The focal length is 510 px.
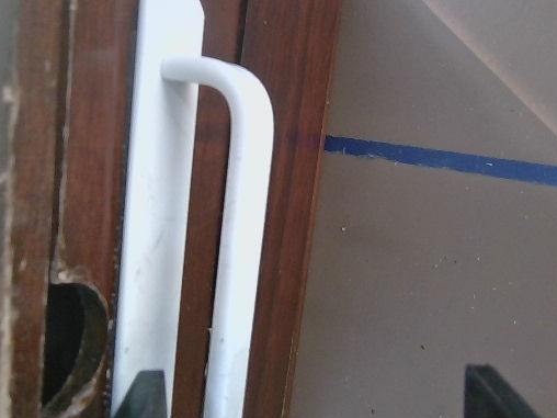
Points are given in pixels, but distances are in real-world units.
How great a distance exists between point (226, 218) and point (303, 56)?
0.130 m

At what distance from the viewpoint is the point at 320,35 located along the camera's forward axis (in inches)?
10.03

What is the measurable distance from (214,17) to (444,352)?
213mm

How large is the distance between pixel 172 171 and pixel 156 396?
0.208ft

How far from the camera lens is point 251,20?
189mm

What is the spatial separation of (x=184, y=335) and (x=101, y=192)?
0.241 ft

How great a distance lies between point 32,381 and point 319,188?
20.0 cm

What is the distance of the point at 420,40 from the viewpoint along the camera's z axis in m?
0.266

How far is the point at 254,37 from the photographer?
0.194 m

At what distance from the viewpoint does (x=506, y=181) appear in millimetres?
257

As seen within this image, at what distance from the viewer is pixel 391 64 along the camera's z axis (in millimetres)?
274

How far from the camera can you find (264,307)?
0.255 metres

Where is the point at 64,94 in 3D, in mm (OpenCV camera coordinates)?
(-50, -27, 118)

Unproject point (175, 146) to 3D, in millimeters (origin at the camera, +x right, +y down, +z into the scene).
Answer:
(-31, -19, 152)

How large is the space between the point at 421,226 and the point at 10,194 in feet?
0.707

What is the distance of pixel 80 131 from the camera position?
124mm

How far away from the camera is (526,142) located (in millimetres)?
251

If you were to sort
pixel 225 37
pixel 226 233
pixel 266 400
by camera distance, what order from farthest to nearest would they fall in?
pixel 266 400 → pixel 225 37 → pixel 226 233

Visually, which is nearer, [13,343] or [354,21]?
[13,343]

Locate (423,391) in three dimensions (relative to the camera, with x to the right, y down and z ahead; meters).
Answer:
(0.081, 0.101, 0.286)

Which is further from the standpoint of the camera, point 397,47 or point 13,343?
point 397,47

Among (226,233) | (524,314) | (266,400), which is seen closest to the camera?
(226,233)

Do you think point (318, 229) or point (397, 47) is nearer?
point (397, 47)
